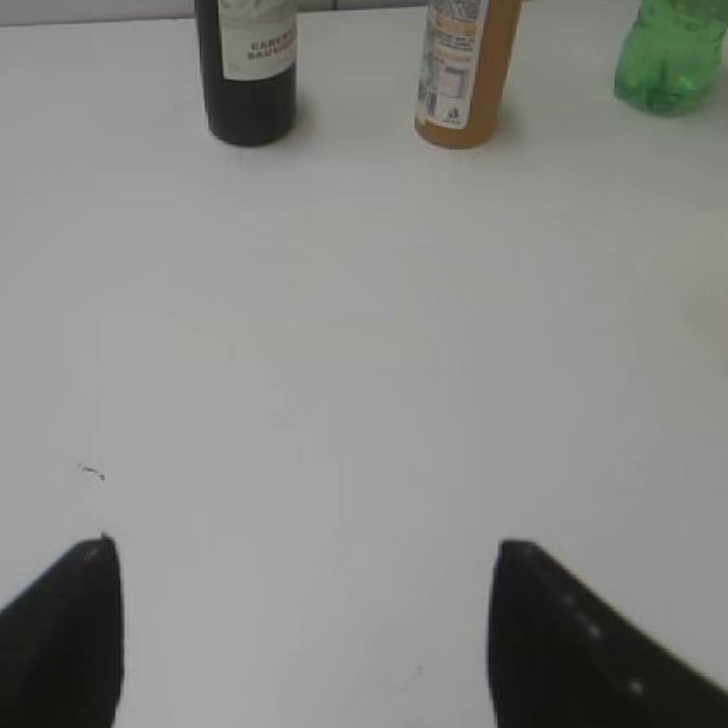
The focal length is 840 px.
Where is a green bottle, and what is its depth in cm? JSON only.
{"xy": [672, 43], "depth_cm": 52.7}
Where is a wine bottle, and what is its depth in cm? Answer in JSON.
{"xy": [252, 69], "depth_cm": 50.5}
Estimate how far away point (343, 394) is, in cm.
41.7
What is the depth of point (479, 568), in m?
0.357
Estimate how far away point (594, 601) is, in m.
0.099
